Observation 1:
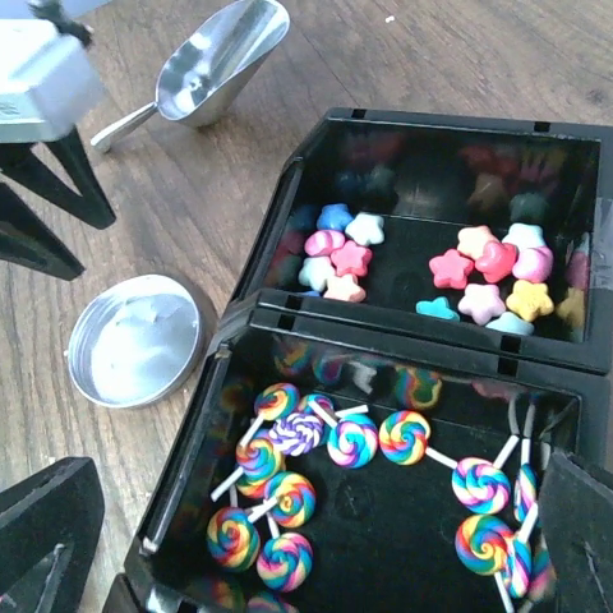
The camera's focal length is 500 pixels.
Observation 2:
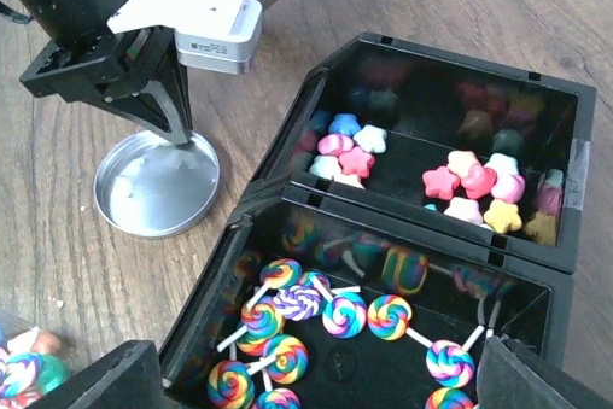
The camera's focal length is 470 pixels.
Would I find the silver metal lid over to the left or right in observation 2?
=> Left.
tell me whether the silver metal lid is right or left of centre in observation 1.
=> Left.
